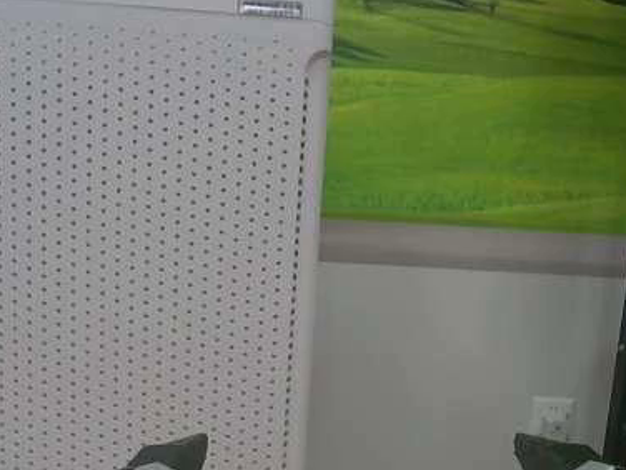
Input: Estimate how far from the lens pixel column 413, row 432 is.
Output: 4.4 feet.
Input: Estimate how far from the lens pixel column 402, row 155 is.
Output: 4.2 feet.
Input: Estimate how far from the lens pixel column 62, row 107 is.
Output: 2.5 feet.
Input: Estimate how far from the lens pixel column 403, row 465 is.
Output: 4.4 feet.
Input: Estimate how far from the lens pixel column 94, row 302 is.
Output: 2.5 feet.
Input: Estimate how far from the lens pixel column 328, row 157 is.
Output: 4.2 feet.
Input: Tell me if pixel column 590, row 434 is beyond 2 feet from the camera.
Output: Yes.
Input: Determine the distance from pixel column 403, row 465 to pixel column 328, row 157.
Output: 2.1 feet.
